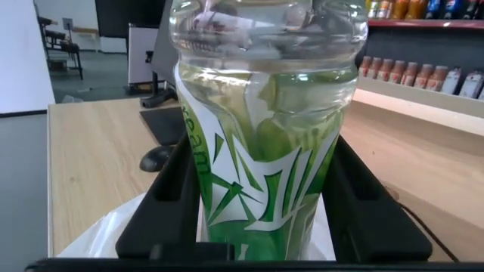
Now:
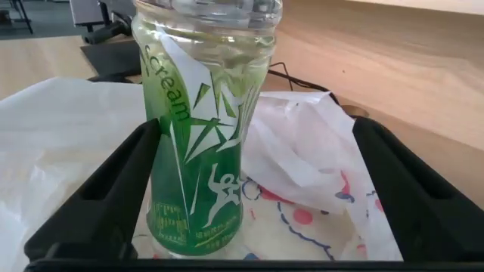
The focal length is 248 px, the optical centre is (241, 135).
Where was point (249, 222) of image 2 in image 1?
out of view
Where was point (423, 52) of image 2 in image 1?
[448, 146]
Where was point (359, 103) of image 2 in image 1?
[389, 183]
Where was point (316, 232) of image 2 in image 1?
out of view
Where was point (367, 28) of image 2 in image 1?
[395, 119]
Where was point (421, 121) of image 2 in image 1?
[451, 207]
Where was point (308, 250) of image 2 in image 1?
out of view
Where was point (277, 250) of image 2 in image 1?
out of view
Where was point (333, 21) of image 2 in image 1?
[363, 110]
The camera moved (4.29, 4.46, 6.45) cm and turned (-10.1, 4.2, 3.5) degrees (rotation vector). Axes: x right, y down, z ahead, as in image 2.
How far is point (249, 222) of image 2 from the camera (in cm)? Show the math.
In image 1: out of view, so can't triangulate
Depth by eye ≈ 20.9 cm
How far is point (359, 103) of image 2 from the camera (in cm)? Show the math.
In image 1: (389, 183)
Lens distortion: small
Corrected for the turn = (389, 183) rotated by (10.1, -4.2, -3.5) degrees = (365, 130)
Parallax in y = 130 - 103 = 27 px
Pixels from centre = 130 - 135 = -5 px
Depth = (focal length × move down - pixels from centre × move ahead) / parallax = (248 × 4.46 - (-5) × 6.45) / 27 = (1106.08 - (-32.25)) / 27 = 1138.33 / 27 = 42.2 cm
